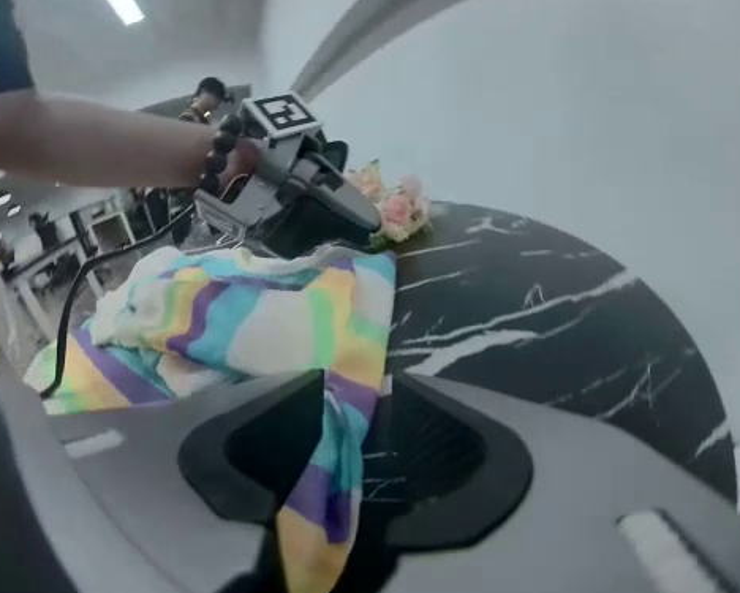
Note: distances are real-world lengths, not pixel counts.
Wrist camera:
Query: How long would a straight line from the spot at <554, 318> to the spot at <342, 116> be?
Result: ~67.0 inches.
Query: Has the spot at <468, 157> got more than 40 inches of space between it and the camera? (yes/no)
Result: No.
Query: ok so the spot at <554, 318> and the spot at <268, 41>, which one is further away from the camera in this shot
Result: The spot at <268, 41>.
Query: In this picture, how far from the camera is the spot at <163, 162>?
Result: ~6.1 inches.
